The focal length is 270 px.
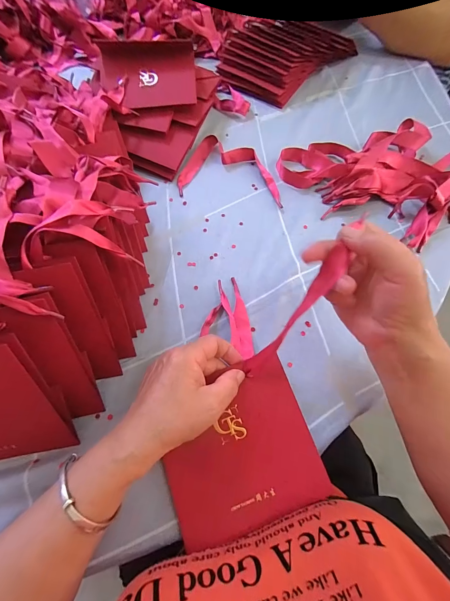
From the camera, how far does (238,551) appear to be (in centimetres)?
21.3

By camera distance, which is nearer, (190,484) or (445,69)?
(190,484)

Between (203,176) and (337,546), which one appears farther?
(203,176)

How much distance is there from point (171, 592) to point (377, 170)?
506 millimetres

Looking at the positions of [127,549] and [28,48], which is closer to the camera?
[127,549]

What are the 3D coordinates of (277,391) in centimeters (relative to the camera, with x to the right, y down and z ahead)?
(5.1, 8.9, 26.7)

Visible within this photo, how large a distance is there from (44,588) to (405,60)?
93.2 centimetres

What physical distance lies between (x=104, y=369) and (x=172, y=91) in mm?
408

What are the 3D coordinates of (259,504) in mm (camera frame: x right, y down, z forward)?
(31, 183, 245)

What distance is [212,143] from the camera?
434mm

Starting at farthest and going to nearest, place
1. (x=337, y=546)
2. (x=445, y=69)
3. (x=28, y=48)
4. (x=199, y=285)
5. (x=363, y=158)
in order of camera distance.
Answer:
(x=445, y=69)
(x=28, y=48)
(x=363, y=158)
(x=199, y=285)
(x=337, y=546)

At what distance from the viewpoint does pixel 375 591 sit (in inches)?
6.58

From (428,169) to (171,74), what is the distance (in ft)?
1.342

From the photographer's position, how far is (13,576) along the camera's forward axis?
179 millimetres

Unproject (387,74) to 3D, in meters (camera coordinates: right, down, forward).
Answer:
(0.321, -0.445, 0.539)

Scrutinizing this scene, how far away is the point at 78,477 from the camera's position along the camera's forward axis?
0.665ft

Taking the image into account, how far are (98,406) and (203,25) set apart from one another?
732 mm

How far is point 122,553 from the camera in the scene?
0.237 m

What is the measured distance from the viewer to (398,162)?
40.0 centimetres

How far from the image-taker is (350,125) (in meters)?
0.476

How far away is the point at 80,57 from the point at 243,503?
2.680ft

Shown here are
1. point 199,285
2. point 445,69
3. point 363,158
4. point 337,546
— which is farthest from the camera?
point 445,69

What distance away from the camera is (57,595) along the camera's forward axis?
0.194 m
